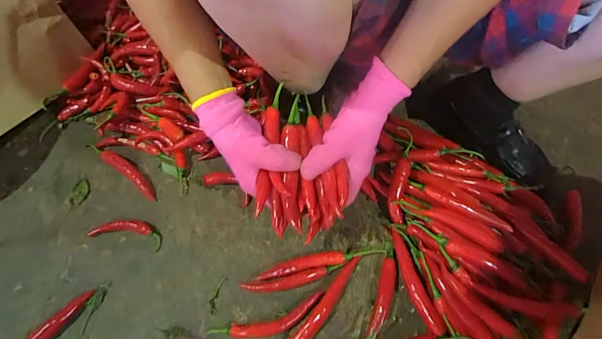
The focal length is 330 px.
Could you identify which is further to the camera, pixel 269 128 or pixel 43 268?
pixel 43 268

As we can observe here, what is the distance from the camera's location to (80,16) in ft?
2.444

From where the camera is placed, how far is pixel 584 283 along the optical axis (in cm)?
42.4

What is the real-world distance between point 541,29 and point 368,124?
18.7 cm

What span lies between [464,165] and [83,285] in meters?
0.581

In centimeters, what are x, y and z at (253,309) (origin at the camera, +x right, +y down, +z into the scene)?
(-6.5, 19.1, 45.7)

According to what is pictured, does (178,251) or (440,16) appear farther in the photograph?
(178,251)

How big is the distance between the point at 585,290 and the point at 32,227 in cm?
78.9

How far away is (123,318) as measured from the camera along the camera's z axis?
1.496ft

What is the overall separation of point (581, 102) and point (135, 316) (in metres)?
0.839

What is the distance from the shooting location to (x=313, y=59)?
0.359 meters

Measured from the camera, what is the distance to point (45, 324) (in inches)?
17.63

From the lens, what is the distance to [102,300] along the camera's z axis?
46.7 cm

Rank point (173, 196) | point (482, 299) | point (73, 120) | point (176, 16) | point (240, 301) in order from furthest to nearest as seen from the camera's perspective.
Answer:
point (73, 120)
point (173, 196)
point (240, 301)
point (482, 299)
point (176, 16)

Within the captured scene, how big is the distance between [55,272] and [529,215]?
0.684 meters

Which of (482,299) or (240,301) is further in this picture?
(240,301)

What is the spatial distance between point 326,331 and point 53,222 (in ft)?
1.445

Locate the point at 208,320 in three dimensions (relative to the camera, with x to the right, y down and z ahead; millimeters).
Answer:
(-123, 202, 449)

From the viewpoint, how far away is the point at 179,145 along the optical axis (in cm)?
54.8

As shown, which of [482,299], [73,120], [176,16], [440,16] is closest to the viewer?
[440,16]

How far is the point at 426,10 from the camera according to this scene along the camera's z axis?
0.315 m

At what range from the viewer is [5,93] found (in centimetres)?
53.9

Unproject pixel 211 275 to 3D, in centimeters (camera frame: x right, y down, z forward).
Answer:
(-12.7, 15.1, 47.8)
